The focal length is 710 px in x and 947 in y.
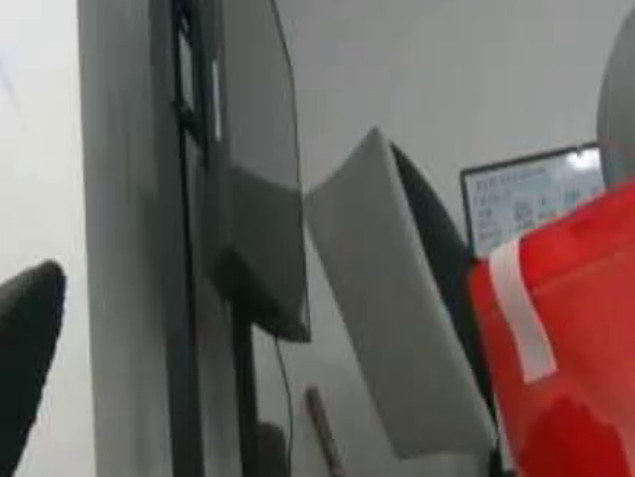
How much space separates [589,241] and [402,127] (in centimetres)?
277.1

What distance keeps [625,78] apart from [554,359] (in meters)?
0.910

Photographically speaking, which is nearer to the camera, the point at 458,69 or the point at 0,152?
the point at 0,152

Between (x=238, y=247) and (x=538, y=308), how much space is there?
0.614 metres

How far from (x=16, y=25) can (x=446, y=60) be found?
2.306 m

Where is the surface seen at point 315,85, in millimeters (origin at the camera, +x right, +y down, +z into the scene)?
(-1, -508, 3190)

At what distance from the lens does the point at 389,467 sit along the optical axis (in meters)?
2.886

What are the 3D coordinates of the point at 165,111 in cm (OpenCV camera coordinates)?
(-24.0, -15.1, 113.8)

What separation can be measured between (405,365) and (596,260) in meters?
1.601

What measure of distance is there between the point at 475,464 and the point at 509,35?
4.462ft

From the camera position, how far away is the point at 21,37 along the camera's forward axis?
1052 millimetres

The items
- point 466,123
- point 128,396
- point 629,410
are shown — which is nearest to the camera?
point 629,410

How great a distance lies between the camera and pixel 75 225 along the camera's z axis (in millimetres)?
1001

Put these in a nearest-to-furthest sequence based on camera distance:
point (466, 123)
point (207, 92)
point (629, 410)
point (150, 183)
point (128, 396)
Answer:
point (629, 410) → point (207, 92) → point (128, 396) → point (150, 183) → point (466, 123)

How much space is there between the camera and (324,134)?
124.00 inches

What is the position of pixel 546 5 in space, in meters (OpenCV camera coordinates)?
(0.981, -0.740, 3.060)

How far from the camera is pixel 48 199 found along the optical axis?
1.010 metres

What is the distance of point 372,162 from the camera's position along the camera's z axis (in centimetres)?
177.3

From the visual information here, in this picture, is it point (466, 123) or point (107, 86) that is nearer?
point (107, 86)

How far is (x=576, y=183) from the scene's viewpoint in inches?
103.88

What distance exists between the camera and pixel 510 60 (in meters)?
3.051

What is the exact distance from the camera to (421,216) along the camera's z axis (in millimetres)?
1822
